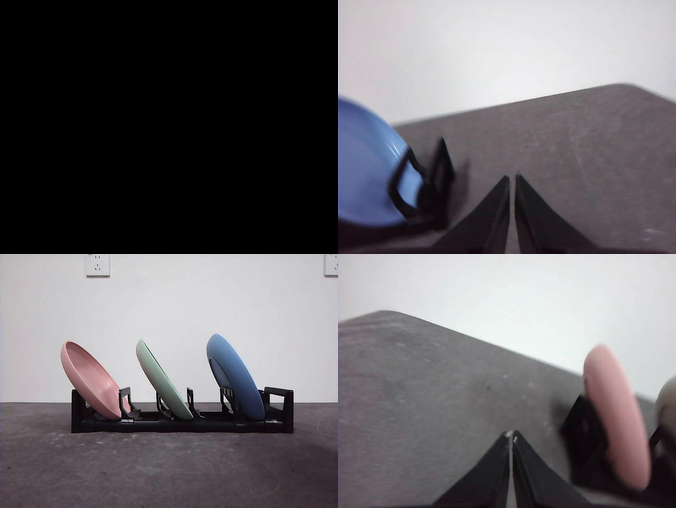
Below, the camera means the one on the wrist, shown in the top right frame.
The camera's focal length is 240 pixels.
range to the blue plate @ (366, 163) from gripper tips - 314 mm.
